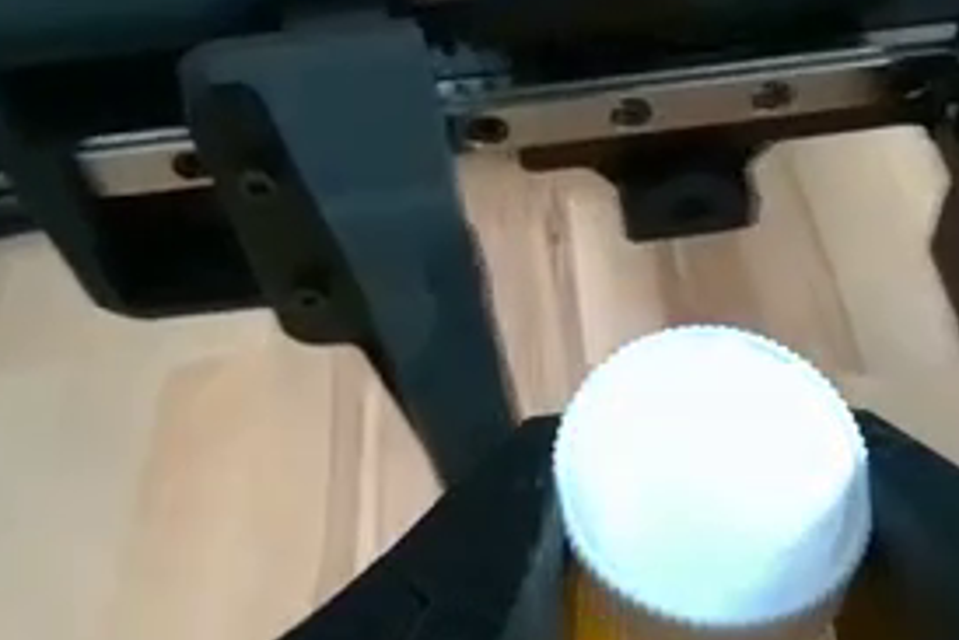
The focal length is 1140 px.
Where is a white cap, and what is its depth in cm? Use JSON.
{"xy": [705, 442], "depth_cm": 9.3}
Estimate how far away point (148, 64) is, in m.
0.124
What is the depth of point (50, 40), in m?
0.116
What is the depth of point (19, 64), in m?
0.117
